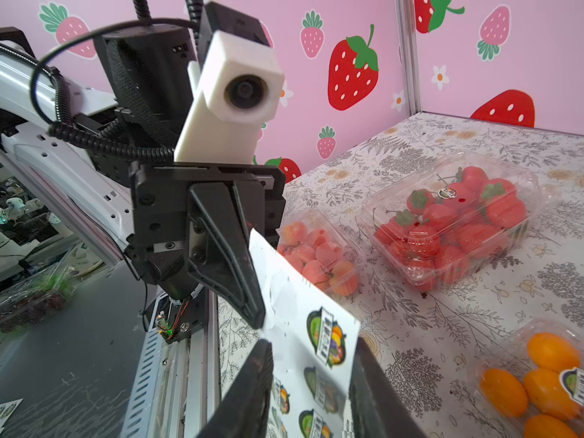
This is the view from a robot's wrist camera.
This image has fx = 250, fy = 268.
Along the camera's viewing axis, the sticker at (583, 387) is 18 centimetres out.
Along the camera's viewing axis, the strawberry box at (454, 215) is 32 centimetres out.
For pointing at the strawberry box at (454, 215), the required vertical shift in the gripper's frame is down.
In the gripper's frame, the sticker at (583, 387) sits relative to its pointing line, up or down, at 10 centimetres down.
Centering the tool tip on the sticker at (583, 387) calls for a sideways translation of 20 centimetres to the right.
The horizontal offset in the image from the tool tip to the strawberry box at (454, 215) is 19 centimetres to the right.
